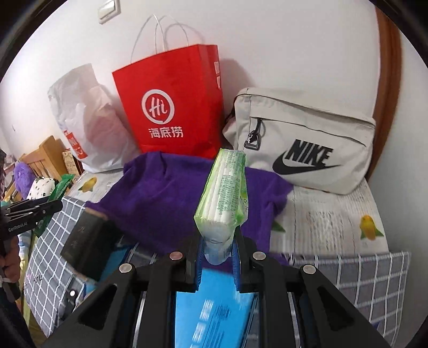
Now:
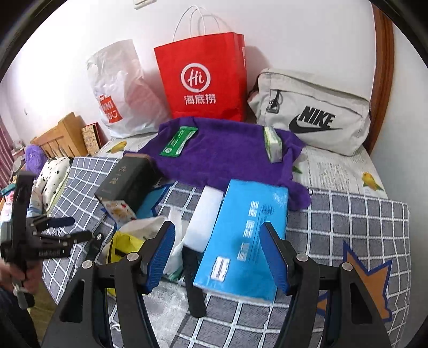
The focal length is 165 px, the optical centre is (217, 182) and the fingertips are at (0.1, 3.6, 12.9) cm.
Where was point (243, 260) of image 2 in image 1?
out of view
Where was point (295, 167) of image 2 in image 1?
[278, 223]
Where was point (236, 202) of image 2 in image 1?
[190, 298]
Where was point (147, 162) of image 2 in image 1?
[104, 221]
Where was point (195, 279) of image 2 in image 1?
out of view
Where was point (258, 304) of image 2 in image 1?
out of view
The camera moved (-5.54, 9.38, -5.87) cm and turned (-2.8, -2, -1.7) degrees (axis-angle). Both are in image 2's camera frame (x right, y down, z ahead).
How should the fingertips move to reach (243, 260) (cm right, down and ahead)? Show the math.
In image 1: out of view, so can't triangulate
Depth ≈ 15.9 cm
Right of the camera ≈ 2.7 cm
Down from the camera ≈ 8.2 cm
Offset = (right, down, depth) - fingertips = (2.7, 8.2, 15.9) - (0.1, 3.6, 12.9) = (2.6, 4.6, 3.0) cm
Between the fingers? no
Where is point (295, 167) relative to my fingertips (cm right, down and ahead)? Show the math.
In image 1: (278, 223)
Lens distortion: too large to triangulate
Depth ≈ 32.5 cm
Right of the camera ≈ 16.8 cm
Down from the camera ≈ -3.2 cm
Offset = (right, down, depth) - fingertips = (16.8, -3.2, 32.5) - (0.1, 3.6, 12.9) = (16.7, -6.8, 19.6) cm
Between the fingers? no
